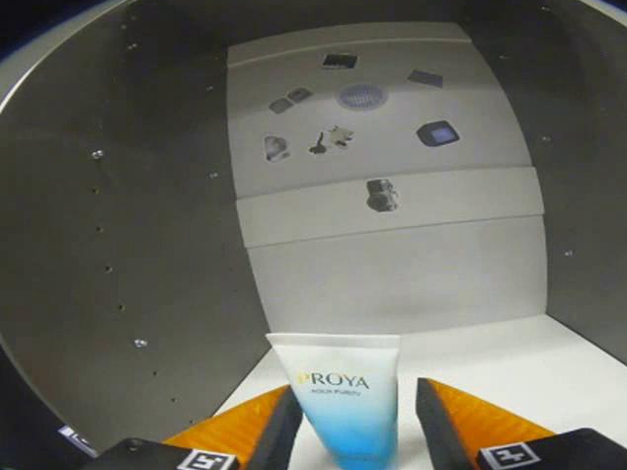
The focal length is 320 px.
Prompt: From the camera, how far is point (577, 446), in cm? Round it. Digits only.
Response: 5

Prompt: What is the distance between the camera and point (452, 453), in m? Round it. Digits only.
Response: 0.07

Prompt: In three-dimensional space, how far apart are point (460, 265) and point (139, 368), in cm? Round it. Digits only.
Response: 42

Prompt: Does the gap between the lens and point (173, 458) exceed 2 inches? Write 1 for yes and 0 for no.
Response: 1

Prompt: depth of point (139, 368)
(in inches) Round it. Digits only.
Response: 8

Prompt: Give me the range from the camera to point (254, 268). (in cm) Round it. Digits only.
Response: 48

